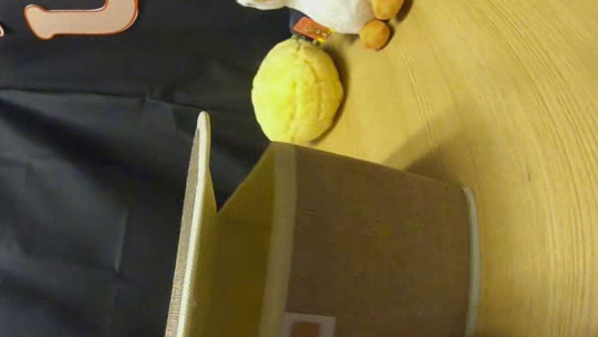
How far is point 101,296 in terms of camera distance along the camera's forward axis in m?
0.804

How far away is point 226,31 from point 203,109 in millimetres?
306

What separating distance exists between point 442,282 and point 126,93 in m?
1.053

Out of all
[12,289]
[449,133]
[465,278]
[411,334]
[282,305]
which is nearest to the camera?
[282,305]

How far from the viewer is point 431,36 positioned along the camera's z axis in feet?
1.164

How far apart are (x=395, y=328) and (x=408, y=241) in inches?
2.54

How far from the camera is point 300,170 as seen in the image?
222mm

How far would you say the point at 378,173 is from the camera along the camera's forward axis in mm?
247

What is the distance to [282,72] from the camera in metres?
0.499

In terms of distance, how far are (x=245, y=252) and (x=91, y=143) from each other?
2.770 feet

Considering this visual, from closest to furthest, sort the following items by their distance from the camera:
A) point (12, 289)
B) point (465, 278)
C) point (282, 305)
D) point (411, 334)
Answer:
point (282, 305) → point (411, 334) → point (465, 278) → point (12, 289)

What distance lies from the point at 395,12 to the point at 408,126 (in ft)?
0.515

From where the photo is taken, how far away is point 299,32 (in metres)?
0.498

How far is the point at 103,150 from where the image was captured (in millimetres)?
979

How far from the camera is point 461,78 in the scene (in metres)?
0.310

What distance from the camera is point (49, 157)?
903 millimetres

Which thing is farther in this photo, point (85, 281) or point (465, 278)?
point (85, 281)

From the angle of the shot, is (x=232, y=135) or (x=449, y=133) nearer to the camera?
(x=449, y=133)

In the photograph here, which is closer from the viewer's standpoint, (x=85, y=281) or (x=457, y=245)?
(x=457, y=245)

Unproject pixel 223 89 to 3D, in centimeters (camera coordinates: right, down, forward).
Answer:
(-20.7, -26.9, 103.0)

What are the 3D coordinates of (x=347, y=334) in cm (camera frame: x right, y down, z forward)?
(3.4, 10.5, 18.9)

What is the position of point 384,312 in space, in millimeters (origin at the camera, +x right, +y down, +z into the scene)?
(59, 95, 205)

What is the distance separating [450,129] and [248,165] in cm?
84.0
